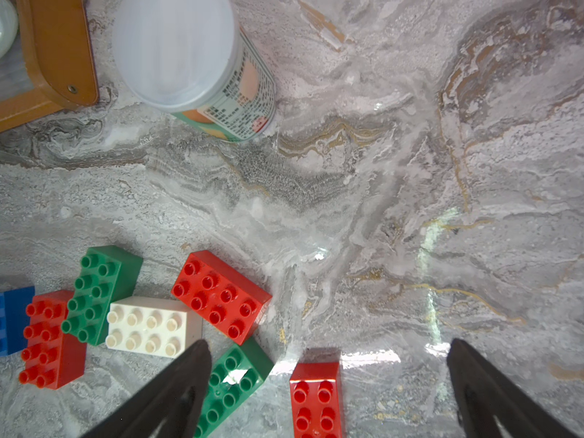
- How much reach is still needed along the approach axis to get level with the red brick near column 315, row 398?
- 3.1 cm
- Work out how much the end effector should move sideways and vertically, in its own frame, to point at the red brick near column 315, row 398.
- left: 0.8 cm and down: 8.5 cm
